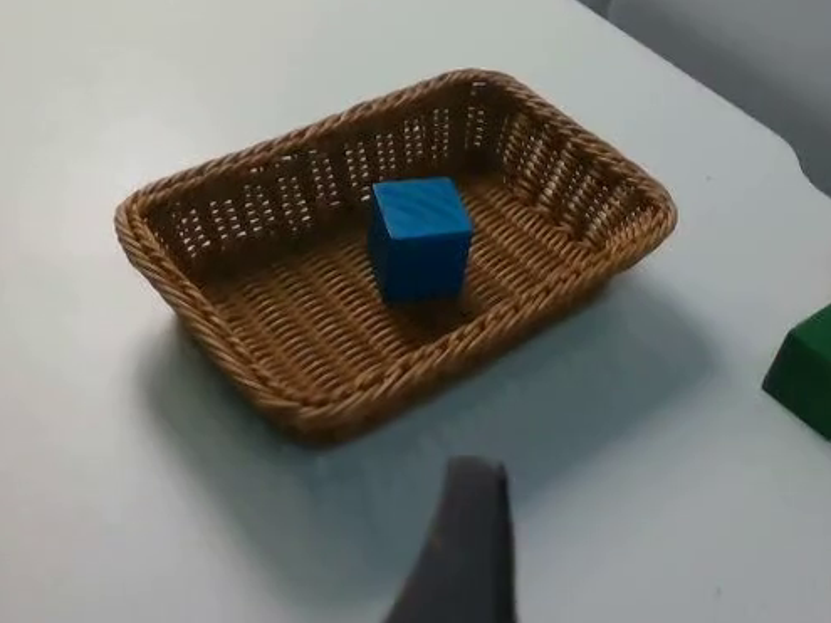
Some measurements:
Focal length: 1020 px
### Suppose a sheet of paper hides the photo's left half. Would most of the tan woven wicker basket @ (247, 239) be hidden?
A) yes
B) no
A) yes

### Suppose the robot's fingers can barely span the blue cube @ (418, 230). Would they span the tan woven wicker basket @ (247, 239)?
A) yes
B) no
B) no

